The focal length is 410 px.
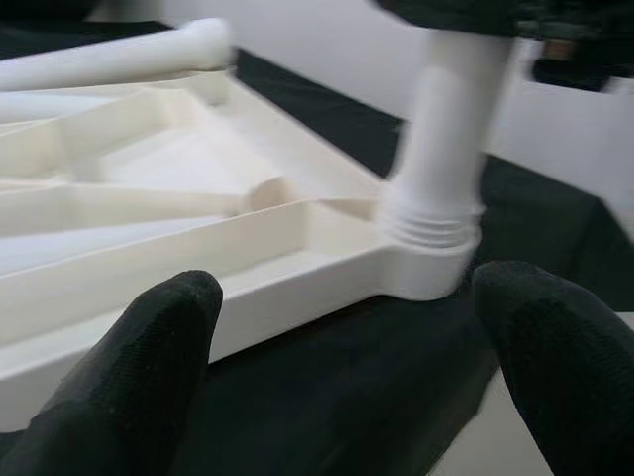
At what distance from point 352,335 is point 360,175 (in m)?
0.120

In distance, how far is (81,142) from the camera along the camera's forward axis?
31.9 cm

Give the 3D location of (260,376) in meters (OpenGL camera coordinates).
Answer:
(-0.028, -0.063, -0.180)

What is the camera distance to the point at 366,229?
0.219 metres

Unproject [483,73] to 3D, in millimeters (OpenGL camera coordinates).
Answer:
(66, 66, -166)

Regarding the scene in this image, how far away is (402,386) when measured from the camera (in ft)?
0.610

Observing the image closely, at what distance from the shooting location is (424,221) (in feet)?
0.669

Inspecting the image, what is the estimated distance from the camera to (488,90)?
171mm

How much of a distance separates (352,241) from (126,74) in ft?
0.970

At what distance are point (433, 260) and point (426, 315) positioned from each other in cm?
3.4

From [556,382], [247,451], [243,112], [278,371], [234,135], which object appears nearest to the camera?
[556,382]

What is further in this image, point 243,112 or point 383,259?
point 243,112

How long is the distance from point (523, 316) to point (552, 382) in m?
0.013

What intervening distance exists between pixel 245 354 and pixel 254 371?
11 millimetres

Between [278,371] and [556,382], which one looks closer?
[556,382]

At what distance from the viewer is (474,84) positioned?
6.64 inches

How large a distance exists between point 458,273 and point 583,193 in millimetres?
217

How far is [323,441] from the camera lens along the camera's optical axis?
16.1 cm

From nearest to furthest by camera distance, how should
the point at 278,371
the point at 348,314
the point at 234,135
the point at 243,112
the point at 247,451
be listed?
the point at 247,451, the point at 278,371, the point at 348,314, the point at 234,135, the point at 243,112

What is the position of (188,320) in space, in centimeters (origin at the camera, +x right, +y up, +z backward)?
(-2.7, -1.7, -8.0)

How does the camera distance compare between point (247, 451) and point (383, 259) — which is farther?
point (383, 259)

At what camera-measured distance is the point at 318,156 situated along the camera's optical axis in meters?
0.323

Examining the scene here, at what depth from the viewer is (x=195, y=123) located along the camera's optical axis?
0.377 m
